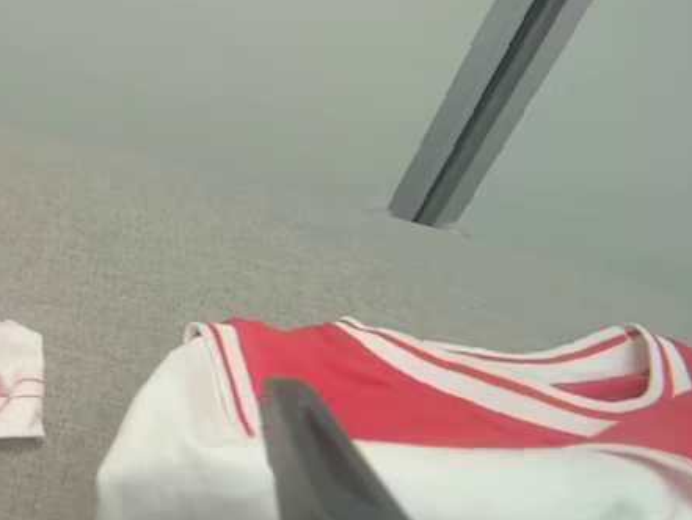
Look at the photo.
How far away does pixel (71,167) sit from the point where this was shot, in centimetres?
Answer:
32.6 centimetres
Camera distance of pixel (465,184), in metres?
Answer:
0.738 metres
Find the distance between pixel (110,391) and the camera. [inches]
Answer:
8.4 inches
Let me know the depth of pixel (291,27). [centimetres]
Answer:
62.9 centimetres
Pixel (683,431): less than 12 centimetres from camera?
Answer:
no
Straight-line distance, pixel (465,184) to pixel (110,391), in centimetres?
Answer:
56.0 centimetres
